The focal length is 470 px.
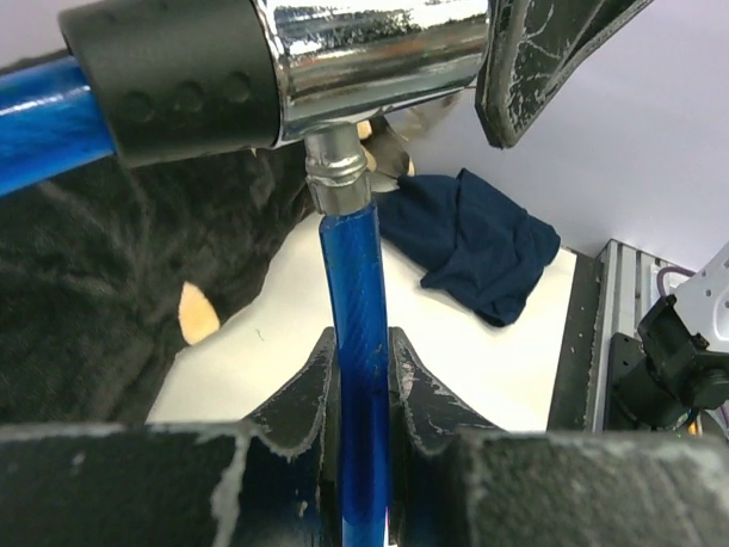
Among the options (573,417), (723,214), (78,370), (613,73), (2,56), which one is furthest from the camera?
(723,214)

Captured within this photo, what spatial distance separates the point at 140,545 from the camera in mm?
29

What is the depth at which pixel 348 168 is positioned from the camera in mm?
81

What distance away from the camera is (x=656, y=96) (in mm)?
582

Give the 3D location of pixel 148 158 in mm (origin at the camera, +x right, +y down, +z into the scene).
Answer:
(-30, -16, 64)

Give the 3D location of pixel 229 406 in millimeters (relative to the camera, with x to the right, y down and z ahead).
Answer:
(-124, 122, 428)

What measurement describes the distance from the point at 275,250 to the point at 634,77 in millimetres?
498

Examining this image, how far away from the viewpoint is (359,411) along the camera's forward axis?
4.05 inches

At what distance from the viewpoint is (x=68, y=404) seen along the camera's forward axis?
31.5cm

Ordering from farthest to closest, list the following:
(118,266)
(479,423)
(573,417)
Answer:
(573,417) → (118,266) → (479,423)

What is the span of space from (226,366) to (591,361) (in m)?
0.42

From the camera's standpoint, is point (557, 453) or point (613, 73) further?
point (613, 73)

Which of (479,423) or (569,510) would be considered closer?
(569,510)

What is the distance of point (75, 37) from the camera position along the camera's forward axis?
56 millimetres

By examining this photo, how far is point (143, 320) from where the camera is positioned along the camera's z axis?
37.5cm

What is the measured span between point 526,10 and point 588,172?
26.60 inches

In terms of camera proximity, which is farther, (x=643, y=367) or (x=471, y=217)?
(x=471, y=217)

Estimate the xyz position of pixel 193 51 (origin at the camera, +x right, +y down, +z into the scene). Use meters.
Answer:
(-0.021, -0.028, 0.058)

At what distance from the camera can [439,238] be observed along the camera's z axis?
59.2cm

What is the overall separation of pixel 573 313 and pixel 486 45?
59.5cm

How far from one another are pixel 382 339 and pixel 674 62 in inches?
25.32

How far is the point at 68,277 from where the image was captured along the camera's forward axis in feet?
1.05

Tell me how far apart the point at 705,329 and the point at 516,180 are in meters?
0.41
